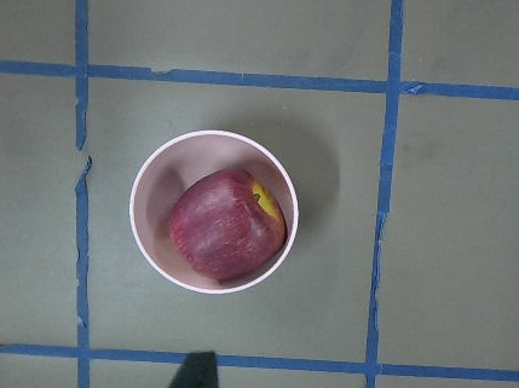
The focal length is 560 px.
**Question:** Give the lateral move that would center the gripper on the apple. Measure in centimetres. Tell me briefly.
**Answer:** Approximately 9.4 centimeters left.

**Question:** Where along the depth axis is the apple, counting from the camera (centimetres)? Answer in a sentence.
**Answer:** It's about 38.5 centimeters away.

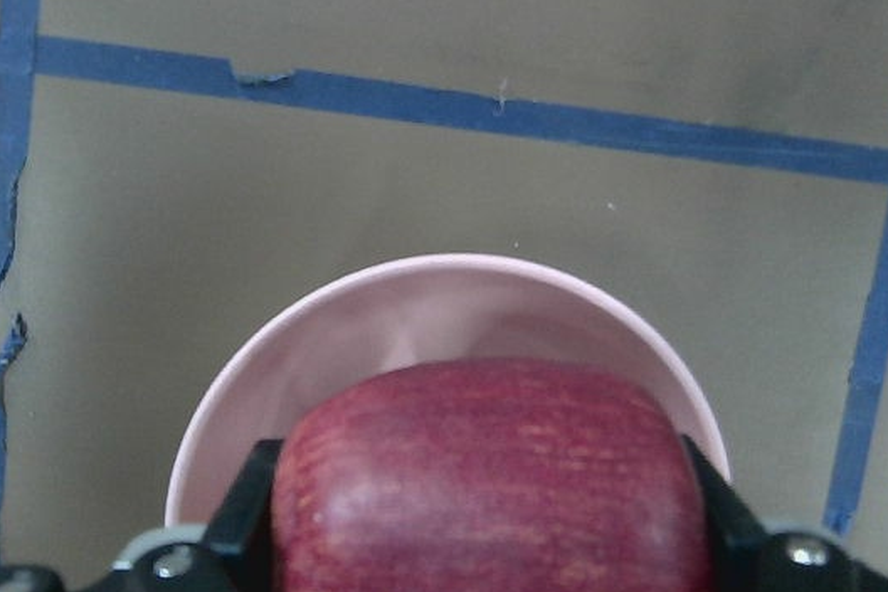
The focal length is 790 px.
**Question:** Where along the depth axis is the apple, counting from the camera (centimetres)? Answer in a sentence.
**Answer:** It's about 11.4 centimeters away.

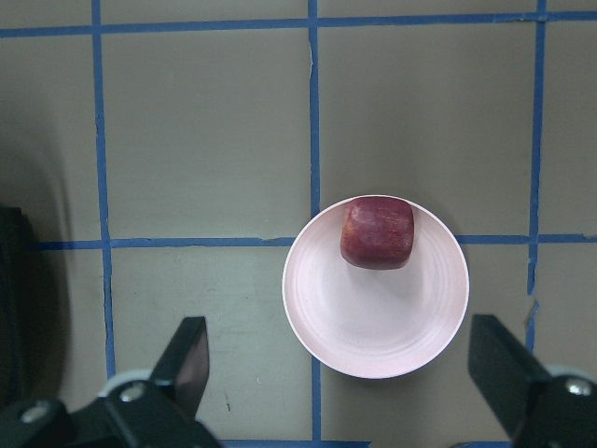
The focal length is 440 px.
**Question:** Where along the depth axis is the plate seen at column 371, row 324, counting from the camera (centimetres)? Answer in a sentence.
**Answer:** It's about 48.2 centimeters away.

